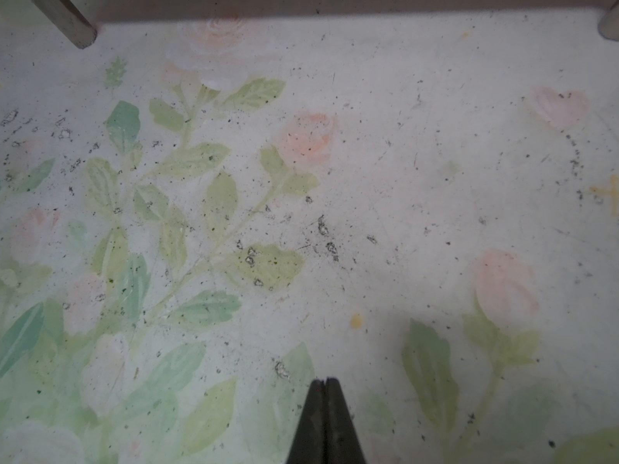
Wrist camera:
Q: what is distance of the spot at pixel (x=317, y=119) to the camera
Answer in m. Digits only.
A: 0.204
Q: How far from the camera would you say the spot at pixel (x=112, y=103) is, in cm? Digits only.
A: 24.7
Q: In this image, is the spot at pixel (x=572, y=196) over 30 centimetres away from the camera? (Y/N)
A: N
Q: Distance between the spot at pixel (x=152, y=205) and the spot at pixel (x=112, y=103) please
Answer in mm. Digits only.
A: 112
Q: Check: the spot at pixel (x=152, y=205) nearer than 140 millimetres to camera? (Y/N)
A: N
